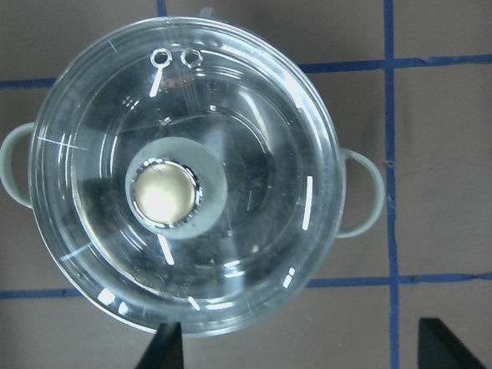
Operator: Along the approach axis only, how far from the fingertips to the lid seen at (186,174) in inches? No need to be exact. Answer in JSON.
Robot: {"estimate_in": 3}
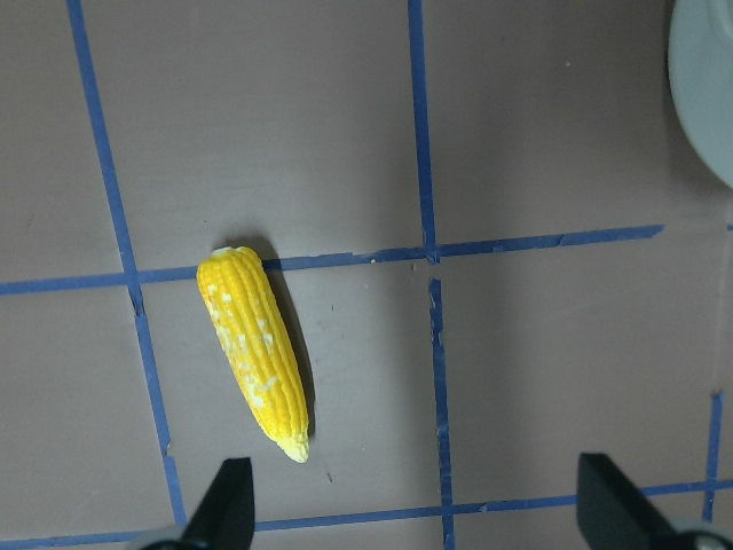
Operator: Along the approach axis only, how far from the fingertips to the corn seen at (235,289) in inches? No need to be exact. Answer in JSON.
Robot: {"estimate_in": 8}
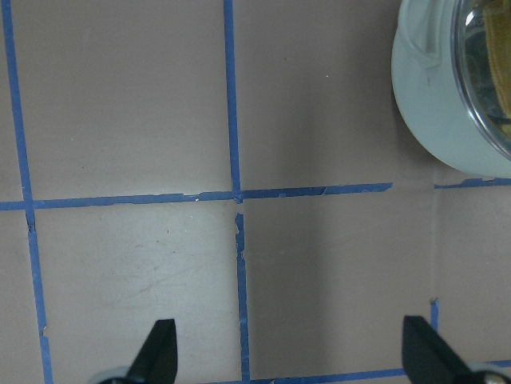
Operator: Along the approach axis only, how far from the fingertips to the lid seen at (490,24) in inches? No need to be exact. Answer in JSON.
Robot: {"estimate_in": 6}
